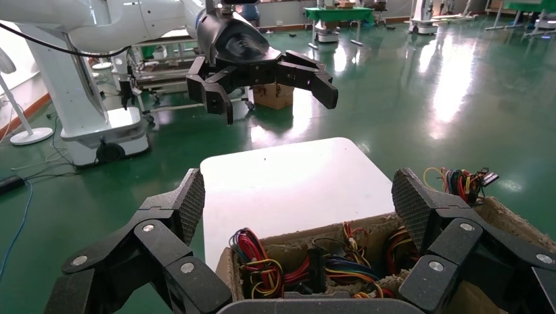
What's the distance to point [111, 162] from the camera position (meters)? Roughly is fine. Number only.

2.17

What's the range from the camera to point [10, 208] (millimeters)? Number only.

1758

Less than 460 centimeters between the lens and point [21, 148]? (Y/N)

Y.

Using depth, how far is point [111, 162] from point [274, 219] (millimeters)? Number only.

1858

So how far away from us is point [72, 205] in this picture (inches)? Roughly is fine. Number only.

70

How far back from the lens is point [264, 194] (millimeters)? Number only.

874

